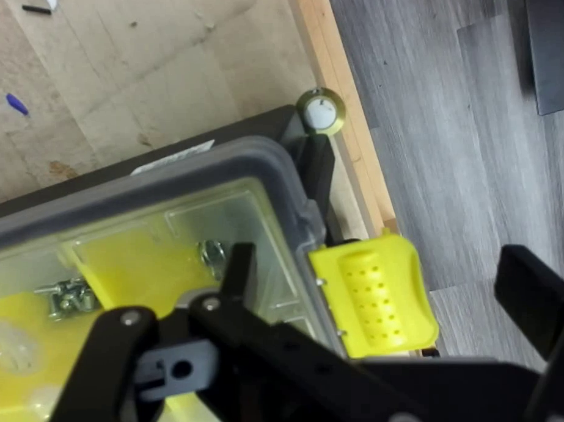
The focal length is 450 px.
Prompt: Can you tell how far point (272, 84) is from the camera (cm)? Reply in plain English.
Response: The camera is separated from point (272, 84) by 23.2 cm.

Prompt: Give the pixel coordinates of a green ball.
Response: I don't see a green ball.

